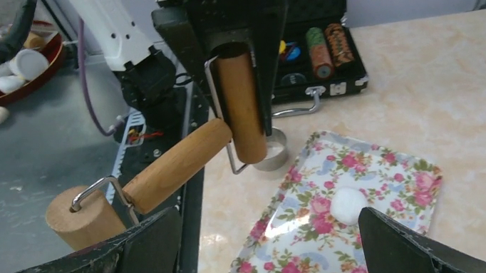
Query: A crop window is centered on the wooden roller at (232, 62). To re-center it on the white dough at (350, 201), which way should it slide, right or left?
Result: Right
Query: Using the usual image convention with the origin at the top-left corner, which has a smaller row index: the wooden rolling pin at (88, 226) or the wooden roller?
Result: The wooden roller
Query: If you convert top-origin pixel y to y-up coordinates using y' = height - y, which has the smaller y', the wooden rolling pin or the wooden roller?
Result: The wooden rolling pin
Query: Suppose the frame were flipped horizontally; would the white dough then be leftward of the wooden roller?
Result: Yes
